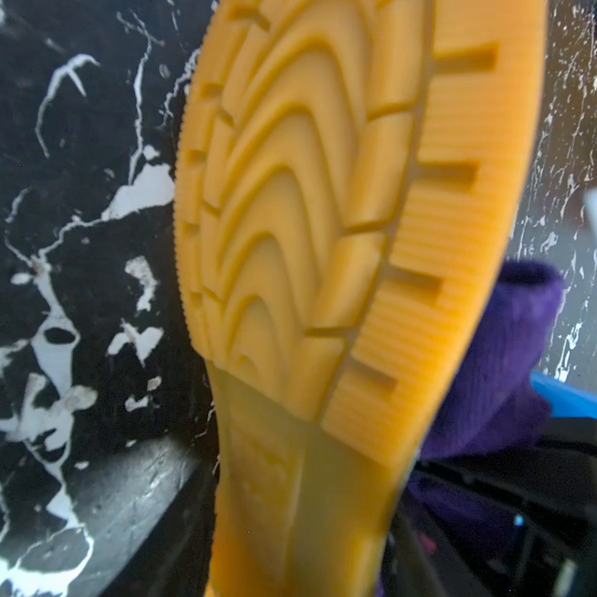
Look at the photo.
The sole at (318, 232) sideways from the fingers: how far?
0.4cm right
Report the depth value at the sole at (318, 232).
about 6.4cm
